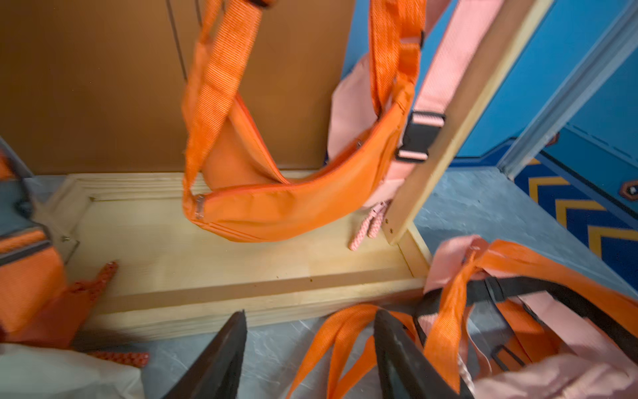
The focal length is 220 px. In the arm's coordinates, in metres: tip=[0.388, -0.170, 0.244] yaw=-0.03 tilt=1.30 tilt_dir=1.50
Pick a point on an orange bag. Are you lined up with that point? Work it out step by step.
Orange bag: at (293, 203)
Where the gripper would land if lowered straight down: below the picture
Offset right in the picture ≈ -0.009 m
Offset up in the picture ≈ 0.167 m
Picture right, in the arm's axes = (cos(yaw), sin(yaw)) = (cos(-0.03), sin(-0.03)) = (1.000, -0.030)
Picture up, in the arm's axes = (-sin(yaw), cos(yaw)) = (0.030, 1.000)
Move = offset right * picture right + offset up * picture up = -0.009 * (1.000, -0.030) + 0.167 * (0.030, 1.000) = (-0.004, 0.167) m
Target = tip + move = (0.388, -0.170) + (-0.004, 0.167) = (0.384, -0.003) m
Length of the move = sqrt((-0.004)^2 + 0.167^2) = 0.167 m
Lined up (within 0.02 m)? 0.167 >= 0.02, so no
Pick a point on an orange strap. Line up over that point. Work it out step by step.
Orange strap: at (341, 332)
Where the gripper would land if lowered straight down: below the picture
Offset right in the picture ≈ 0.073 m
Offset up in the picture ≈ 0.068 m
Picture right, in the arm's axes = (cos(yaw), sin(yaw)) = (cos(-0.03), sin(-0.03)) = (1.000, -0.030)
Picture up, in the arm's axes = (-sin(yaw), cos(yaw)) = (0.030, 1.000)
Move = offset right * picture right + offset up * picture up = 0.073 * (1.000, -0.030) + 0.068 * (0.030, 1.000) = (0.075, 0.066) m
Target = tip + move = (0.388, -0.170) + (0.075, 0.066) = (0.463, -0.104) m
Length of the move = sqrt(0.075^2 + 0.066^2) = 0.100 m
Lined up to begin with (within 0.02 m)? 0.100 >= 0.02, so no
